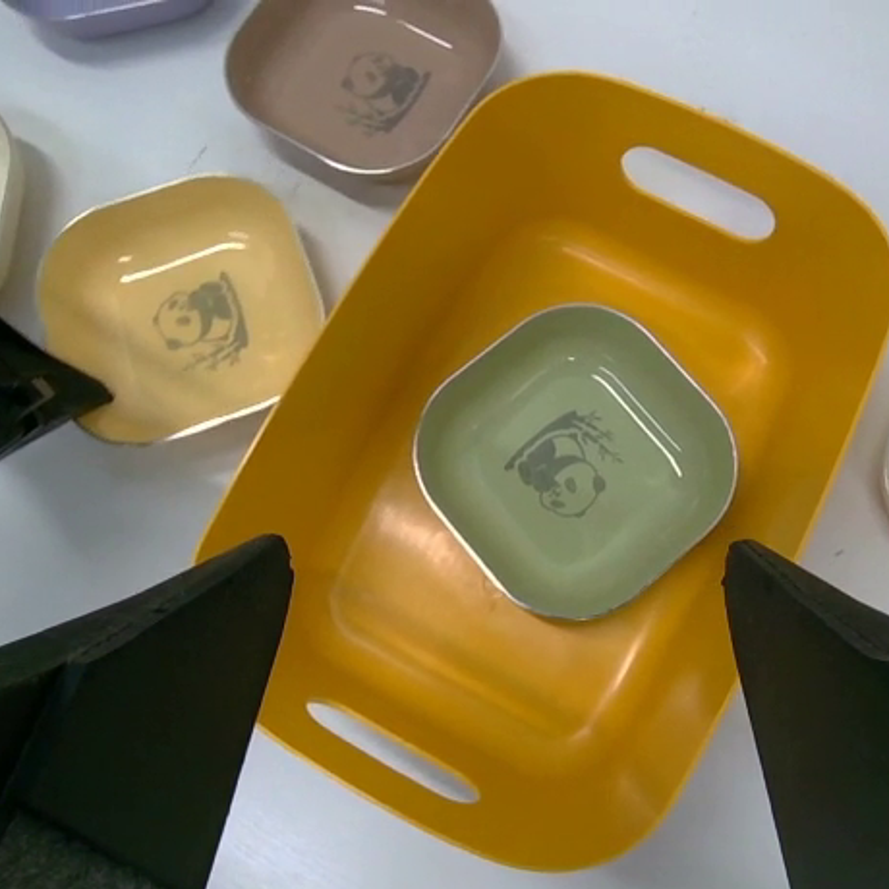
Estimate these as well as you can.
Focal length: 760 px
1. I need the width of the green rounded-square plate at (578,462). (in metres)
Roughly 0.143 m
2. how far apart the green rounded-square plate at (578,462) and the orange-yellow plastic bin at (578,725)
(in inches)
Roughly 5.3 in
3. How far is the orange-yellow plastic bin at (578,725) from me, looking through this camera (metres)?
Roughly 0.385 m
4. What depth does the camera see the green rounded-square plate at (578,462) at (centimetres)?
Roughly 40.5 cm
